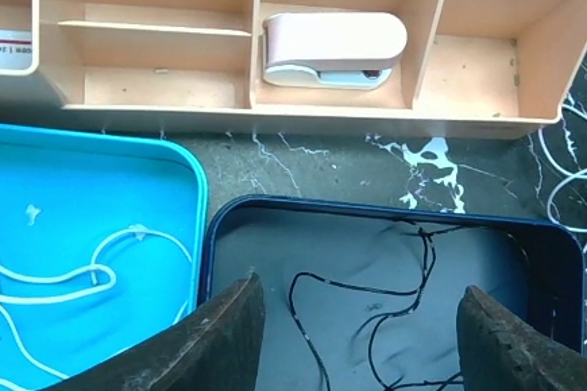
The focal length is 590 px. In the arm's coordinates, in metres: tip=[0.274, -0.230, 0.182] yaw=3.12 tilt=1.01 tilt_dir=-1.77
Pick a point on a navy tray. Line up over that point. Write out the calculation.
Navy tray: pixel (277, 237)
Going straight down, the gripper lands at: (275, 289)
Offset right in the image ≈ 0.000 m
Offset up in the image ≈ 0.027 m
Image right, in the arm's axes = (cos(yaw), sin(yaw)) = (cos(3.12), sin(3.12)) = (-1.000, 0.022)
Image up, in the arm's axes = (-sin(yaw), cos(yaw)) = (-0.022, -1.000)
Move = offset right × image right + offset up × image up = 0.000 × (-1.000, 0.022) + 0.027 × (-0.022, -1.000) = (-0.001, -0.027) m
Target = tip + move = (0.274, -0.230) + (-0.001, -0.027) = (0.273, -0.257) m
Distance to move = √((-0.001)² + (-0.027)²) = 0.027 m
Lined up already (within 0.02 m)? 0.027 ≥ 0.02, so no
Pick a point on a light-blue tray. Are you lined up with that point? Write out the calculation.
Light-blue tray: pixel (107, 184)
Going straight down, the gripper lands at: (275, 289)
Offset right in the image ≈ -0.084 m
Offset up in the image ≈ 0.052 m
Image right, in the arm's axes = (cos(yaw), sin(yaw)) = (cos(3.12), sin(3.12)) = (-1.000, 0.022)
Image up, in the arm's axes = (-sin(yaw), cos(yaw)) = (-0.022, -1.000)
Move = offset right × image right + offset up × image up = -0.084 × (-1.000, 0.022) + 0.052 × (-0.022, -1.000) = (0.083, -0.054) m
Target = tip + move = (0.274, -0.230) + (0.083, -0.054) = (0.357, -0.284) m
Distance to move = √(0.083² + (-0.054)²) = 0.099 m
Lined up (within 0.02 m)? 0.099 ≥ 0.02, so no
